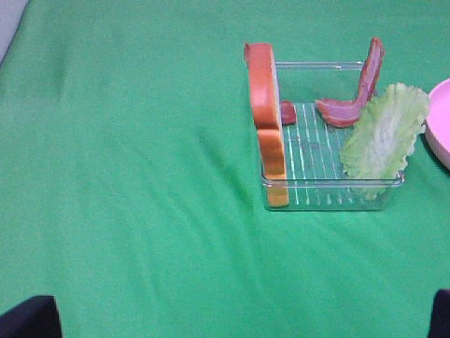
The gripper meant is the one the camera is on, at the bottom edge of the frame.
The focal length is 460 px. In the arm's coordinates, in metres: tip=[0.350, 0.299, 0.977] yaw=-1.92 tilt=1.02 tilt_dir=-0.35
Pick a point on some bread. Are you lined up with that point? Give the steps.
Bread: at (267, 122)
Going straight down, the gripper lands: below the picture
Error right in the picture ≈ 0.023 m
Error up in the picture ≈ 0.233 m
Picture right, in the arm's axes = (cos(yaw), sin(yaw)) = (cos(-1.92), sin(-1.92)) = (-0.342, -0.940)
Picture up, in the arm's axes = (-sin(yaw), cos(yaw)) = (0.940, -0.342)
Move = error right × picture right + error up × picture up = 0.023 × (-0.342, -0.940) + 0.233 × (0.940, -0.342) = (0.211, -0.101) m
Goal = tip + move = (0.350, 0.299) + (0.211, -0.101) = (0.561, 0.198) m
Length of the move = √(0.211² + (-0.101)²) = 0.234 m
Lined up (within 0.02 m)? 0.234 ≥ 0.02, so no
